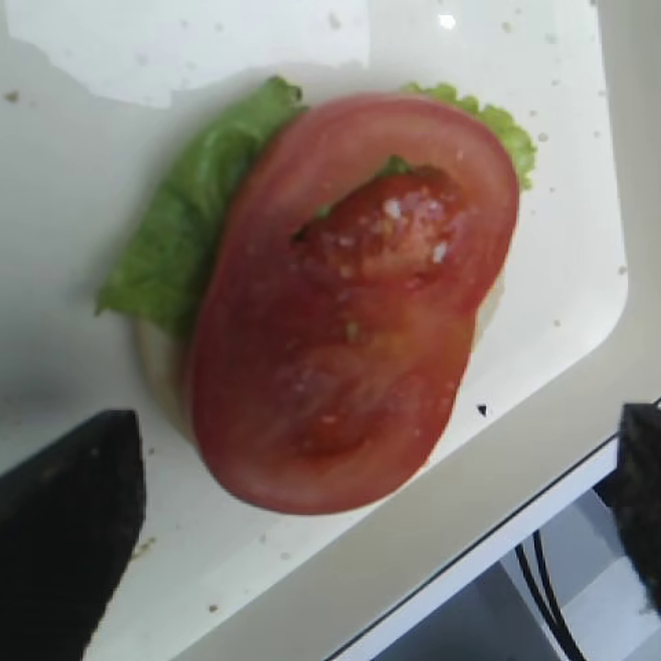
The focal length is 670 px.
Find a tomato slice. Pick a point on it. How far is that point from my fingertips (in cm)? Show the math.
Where the fingertips would meet: pixel (381, 454), depth ≈ 12.1 cm
Tomato slice: pixel (333, 344), depth ≈ 13.6 cm
Ahead = object depth − fingertip depth = 13.6 − 12.1 = 1.5 cm
Right of the fingertips ≈ -1.0 cm
Down from the fingertips ≈ -1.9 cm
Total distance = √(ahead² + right² + down²) = √(1.5² + (-1.0)² + (-1.9)²) = 2.6 cm
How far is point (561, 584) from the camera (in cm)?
42.8
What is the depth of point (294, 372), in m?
0.14
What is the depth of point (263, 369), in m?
0.13
